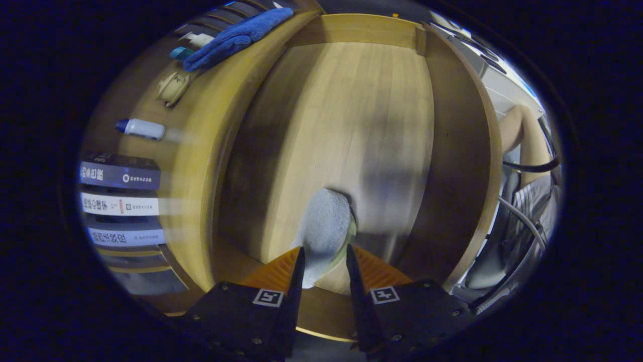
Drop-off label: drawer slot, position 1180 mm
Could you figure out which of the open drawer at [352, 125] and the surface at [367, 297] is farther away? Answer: open drawer at [352, 125]
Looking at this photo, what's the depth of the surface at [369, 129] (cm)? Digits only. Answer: 19.6
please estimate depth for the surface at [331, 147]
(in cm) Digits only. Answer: 20.9
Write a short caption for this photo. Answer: A gripper reaches into a wooden drawer holding a greyish item.
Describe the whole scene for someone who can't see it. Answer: A gripper with dark jaws and orange fingertips reaches into an open wooden drawer, where a greyish item sits near its tips. Beside the drawer is a wooden surface with a blue cloth, a small bottle and a few books or boxes with printed spines. Part of a person's arm is visible on the right, and the picture is a little blurry.
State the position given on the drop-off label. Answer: The label gives the position as 1180 mm.
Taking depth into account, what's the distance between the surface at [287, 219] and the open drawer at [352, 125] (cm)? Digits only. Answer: 17.1
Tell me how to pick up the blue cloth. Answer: Pinch a fold gently and lift.
